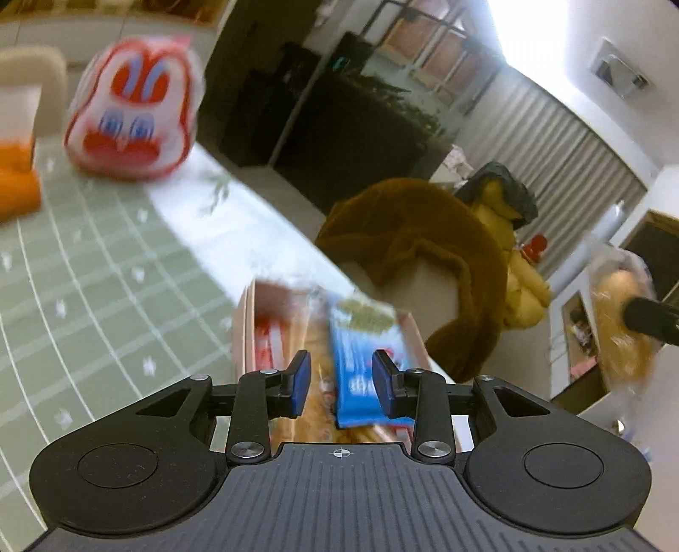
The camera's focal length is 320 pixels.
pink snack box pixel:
248,322
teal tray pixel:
not visible
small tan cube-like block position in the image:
not found
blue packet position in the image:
360,361
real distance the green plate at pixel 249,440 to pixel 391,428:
can't see any green plate
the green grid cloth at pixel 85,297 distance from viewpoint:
0.244 m
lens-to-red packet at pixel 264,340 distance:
0.300 m
